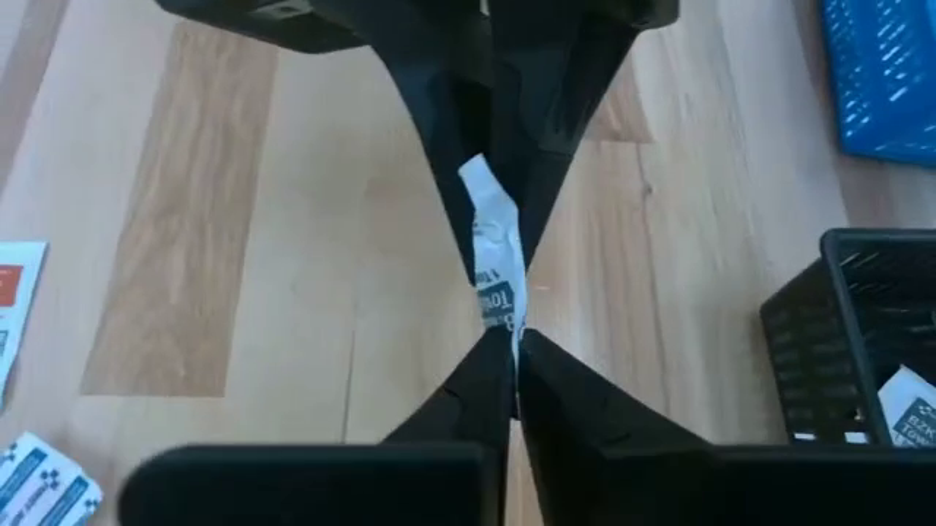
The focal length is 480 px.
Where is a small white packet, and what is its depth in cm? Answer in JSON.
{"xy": [499, 265], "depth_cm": 11.1}
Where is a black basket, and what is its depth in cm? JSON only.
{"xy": [850, 316], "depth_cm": 14.2}
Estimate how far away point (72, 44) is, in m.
0.199
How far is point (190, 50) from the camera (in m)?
0.205
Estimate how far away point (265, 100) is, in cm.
20.2
